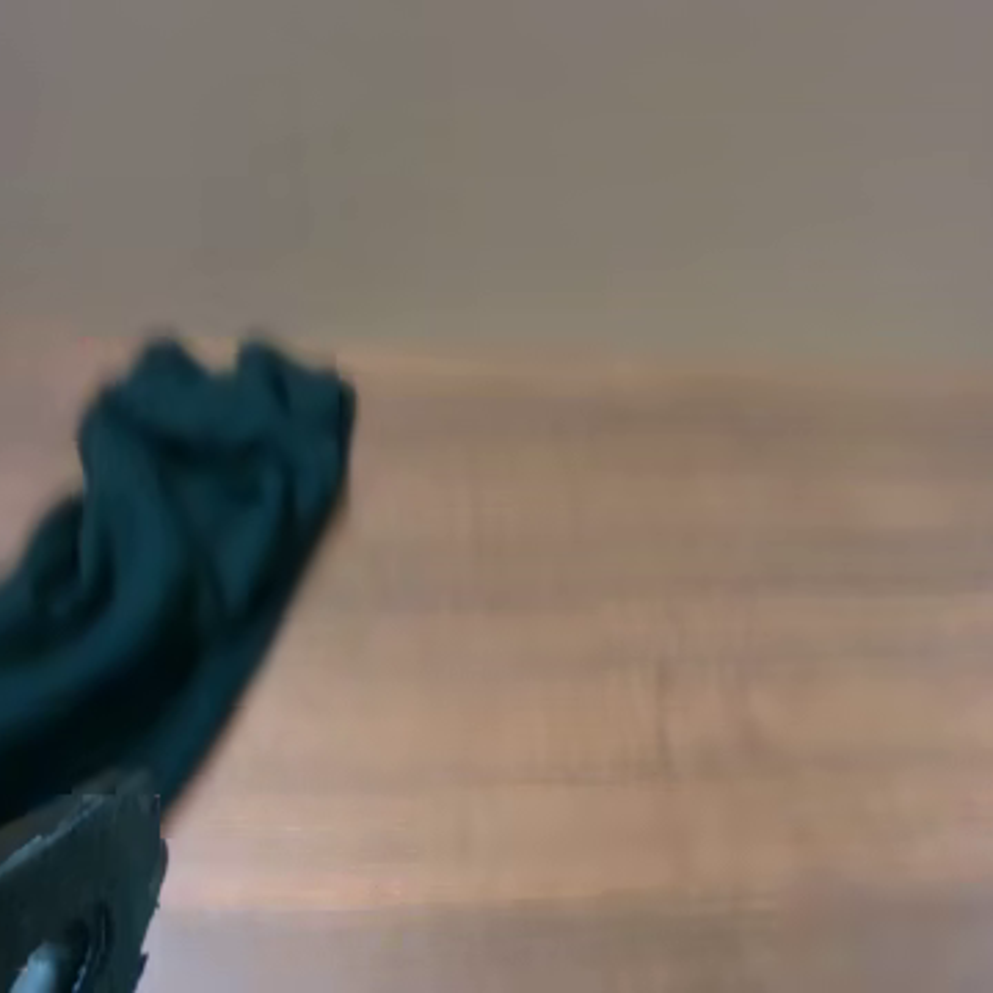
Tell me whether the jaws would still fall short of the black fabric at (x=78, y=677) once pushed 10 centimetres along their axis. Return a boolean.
True

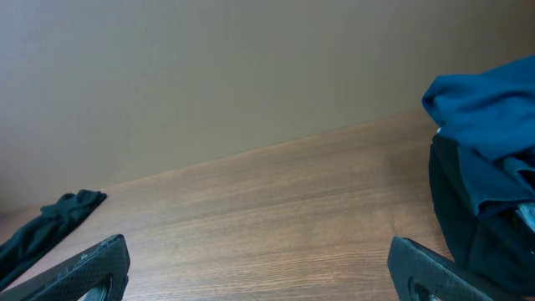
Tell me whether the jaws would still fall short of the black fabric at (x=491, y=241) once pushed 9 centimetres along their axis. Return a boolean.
True

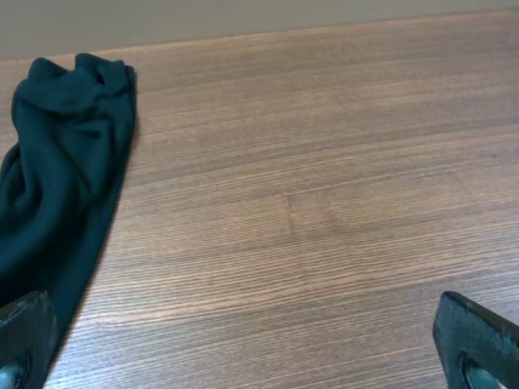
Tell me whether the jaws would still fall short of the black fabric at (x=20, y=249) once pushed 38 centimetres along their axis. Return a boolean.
False

